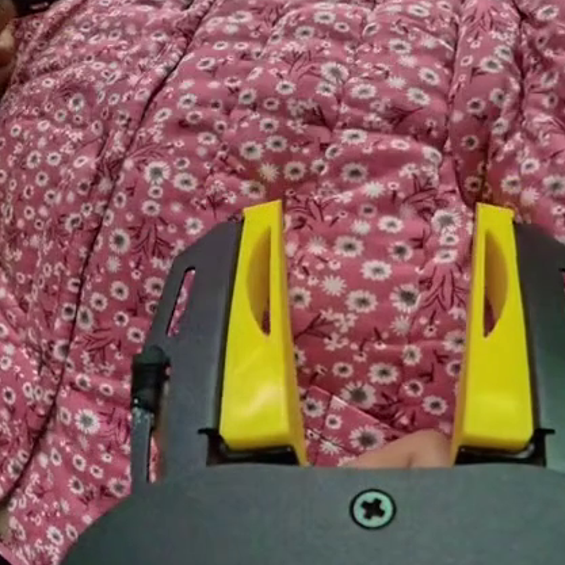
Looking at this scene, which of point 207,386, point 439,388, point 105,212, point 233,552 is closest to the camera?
point 233,552

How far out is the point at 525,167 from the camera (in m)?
0.125

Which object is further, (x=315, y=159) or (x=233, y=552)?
(x=315, y=159)

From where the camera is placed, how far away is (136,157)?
0.623ft

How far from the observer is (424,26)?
0.512 ft

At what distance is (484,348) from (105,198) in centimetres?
19.3

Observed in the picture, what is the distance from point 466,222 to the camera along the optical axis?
0.142 meters

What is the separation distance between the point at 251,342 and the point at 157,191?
0.129 m

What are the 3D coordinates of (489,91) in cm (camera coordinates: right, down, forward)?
(8.9, -8.4, 13.6)

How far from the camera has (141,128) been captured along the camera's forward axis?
19.3cm

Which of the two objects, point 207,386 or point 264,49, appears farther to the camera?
point 264,49

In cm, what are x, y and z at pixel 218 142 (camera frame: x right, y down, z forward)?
(-3.3, -6.5, 17.7)

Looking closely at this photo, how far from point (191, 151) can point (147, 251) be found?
52 mm

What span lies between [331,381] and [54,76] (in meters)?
0.269

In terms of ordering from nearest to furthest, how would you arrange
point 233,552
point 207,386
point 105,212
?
point 233,552, point 207,386, point 105,212

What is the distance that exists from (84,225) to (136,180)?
4.0cm

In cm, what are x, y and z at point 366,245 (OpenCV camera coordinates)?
(3.3, -1.4, 15.0)

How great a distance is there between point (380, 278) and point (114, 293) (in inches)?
5.05

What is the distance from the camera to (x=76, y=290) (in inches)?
7.78

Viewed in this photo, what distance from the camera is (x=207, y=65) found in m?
0.189

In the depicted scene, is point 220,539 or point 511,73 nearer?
point 220,539

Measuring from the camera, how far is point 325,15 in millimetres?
172

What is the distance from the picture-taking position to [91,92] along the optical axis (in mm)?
211
